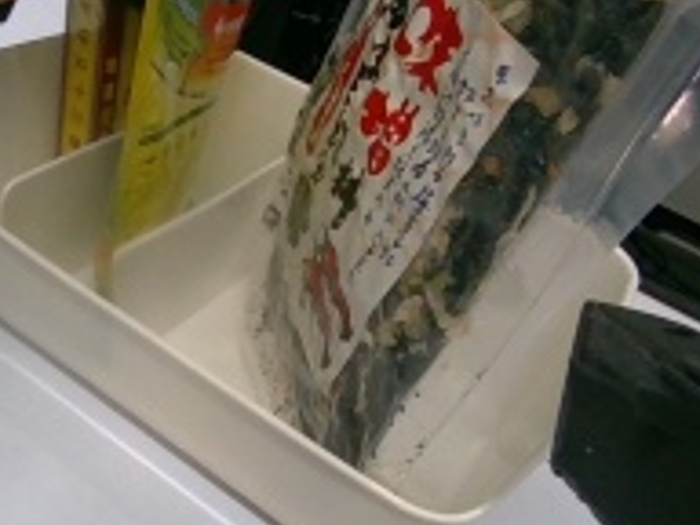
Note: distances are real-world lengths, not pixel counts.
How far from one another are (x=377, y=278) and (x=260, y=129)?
5.94 inches

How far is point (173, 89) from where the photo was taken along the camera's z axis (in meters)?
0.242

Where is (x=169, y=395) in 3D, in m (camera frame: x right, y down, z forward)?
(-0.060, 0.045, 0.259)

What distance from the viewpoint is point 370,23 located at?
0.264 metres

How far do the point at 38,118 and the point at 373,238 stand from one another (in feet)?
0.536

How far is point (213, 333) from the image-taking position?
1.098 feet

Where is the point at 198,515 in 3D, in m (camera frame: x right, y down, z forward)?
(-0.051, 0.086, 0.262)

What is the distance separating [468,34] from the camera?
0.212m

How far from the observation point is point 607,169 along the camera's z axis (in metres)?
0.180

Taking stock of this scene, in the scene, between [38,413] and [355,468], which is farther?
[38,413]

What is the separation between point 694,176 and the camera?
1.725 metres

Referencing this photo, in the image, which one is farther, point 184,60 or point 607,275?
point 607,275

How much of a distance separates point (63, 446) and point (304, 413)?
8.5 cm

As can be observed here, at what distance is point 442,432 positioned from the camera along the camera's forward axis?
22.6 cm

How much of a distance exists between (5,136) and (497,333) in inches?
8.10

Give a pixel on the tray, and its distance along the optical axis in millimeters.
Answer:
(213,402), 249 millimeters

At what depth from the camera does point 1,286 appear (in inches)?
10.72
